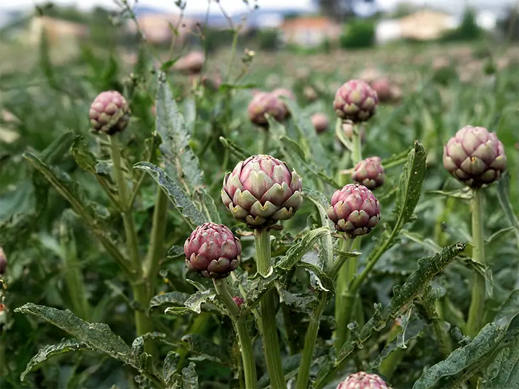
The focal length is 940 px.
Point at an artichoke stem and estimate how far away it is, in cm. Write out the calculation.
Pixel: (481, 259)
Opposite edges: (475, 334), (478, 189)
Size in pixels = sqrt((478 - 475)**2 + (334 - 189)**2) = 145 px
Real size ~ 21.9 cm
Depth = focal length * real size / size in pixels = 940 * 21.9 / 145 = 142.0 cm
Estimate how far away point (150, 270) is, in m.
1.51
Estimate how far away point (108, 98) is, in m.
1.44
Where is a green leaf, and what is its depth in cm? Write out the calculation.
Pixel: (176, 139)
Opposite edges: (159, 73), (191, 188)
Size in pixels = sqrt((191 - 159)**2 + (188 - 73)**2) = 119 px
Real size ~ 18.4 cm
Depth = focal length * real size / size in pixels = 940 * 18.4 / 119 = 145.3 cm
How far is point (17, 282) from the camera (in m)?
1.70
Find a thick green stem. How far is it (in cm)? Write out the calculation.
Pixel: (132, 245)
Opposite edges: (114, 136), (149, 352)
Size in pixels = sqrt((149 - 114)**2 + (352 - 136)**2) = 219 px
Real size ~ 34.7 cm
Depth = focal length * real size / size in pixels = 940 * 34.7 / 219 = 148.9 cm
